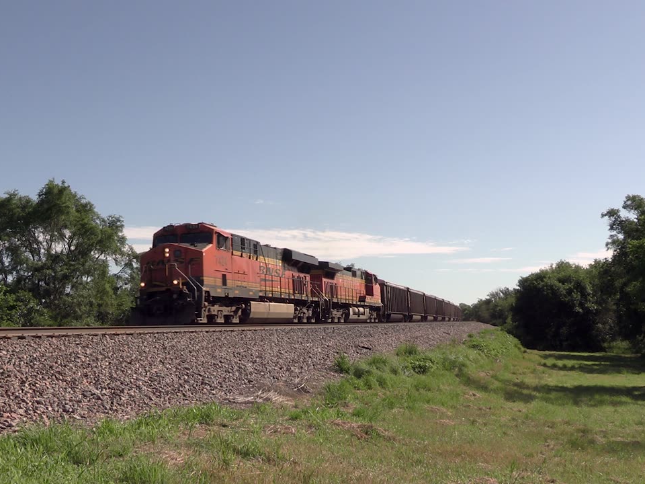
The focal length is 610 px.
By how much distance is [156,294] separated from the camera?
819 inches

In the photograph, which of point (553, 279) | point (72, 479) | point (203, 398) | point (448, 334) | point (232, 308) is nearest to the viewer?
point (72, 479)

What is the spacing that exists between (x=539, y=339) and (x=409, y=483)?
7084cm

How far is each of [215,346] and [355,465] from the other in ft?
22.2

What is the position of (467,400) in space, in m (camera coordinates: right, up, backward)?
(3.82, -4.20, -16.35)

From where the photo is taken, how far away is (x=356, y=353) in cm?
1806

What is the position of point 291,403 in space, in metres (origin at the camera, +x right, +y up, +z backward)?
(-0.55, -2.80, -10.56)

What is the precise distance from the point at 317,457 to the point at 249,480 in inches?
60.0

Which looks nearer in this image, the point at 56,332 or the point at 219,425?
the point at 219,425

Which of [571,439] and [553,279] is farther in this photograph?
[553,279]

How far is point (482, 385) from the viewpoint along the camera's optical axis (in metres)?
20.4

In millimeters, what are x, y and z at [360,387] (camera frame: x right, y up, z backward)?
(841, -3263, -13739)

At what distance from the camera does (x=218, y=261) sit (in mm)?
21458

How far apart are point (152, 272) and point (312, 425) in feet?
43.9

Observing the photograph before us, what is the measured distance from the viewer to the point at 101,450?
6121mm

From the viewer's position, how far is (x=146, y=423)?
295 inches

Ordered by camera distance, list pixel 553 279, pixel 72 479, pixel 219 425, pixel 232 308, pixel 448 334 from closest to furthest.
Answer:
1. pixel 72 479
2. pixel 219 425
3. pixel 232 308
4. pixel 448 334
5. pixel 553 279

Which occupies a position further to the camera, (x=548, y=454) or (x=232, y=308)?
(x=232, y=308)

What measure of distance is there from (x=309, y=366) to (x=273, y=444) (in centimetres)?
726

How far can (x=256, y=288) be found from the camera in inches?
952

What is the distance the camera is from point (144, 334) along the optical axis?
13.0 meters

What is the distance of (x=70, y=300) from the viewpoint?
1595 inches

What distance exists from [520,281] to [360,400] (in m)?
70.0
